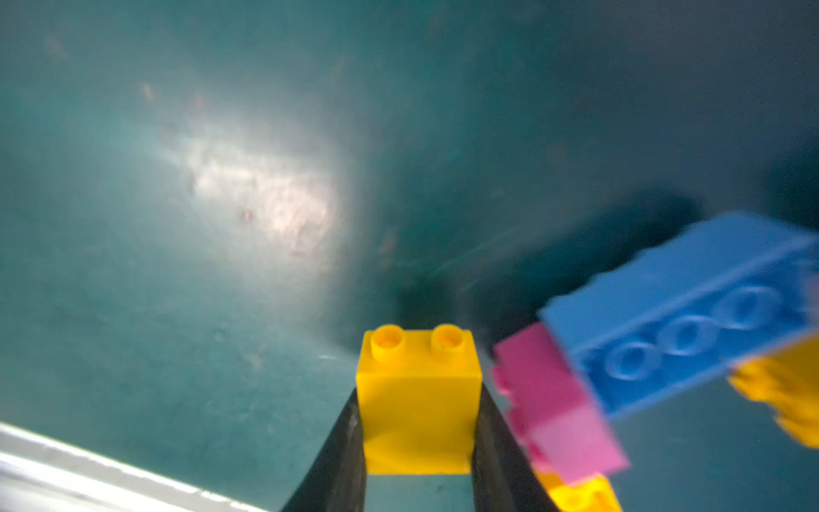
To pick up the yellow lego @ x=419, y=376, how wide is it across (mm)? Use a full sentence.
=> A gripper closing on the yellow lego @ x=419, y=376 needs an opening of about 33 millimeters.
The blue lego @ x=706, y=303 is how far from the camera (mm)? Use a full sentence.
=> In camera coordinates, the blue lego @ x=706, y=303 has a depth of 84 millimeters.
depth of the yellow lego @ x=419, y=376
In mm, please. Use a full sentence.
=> The distance from the camera to the yellow lego @ x=419, y=376 comes out to 76 millimeters.
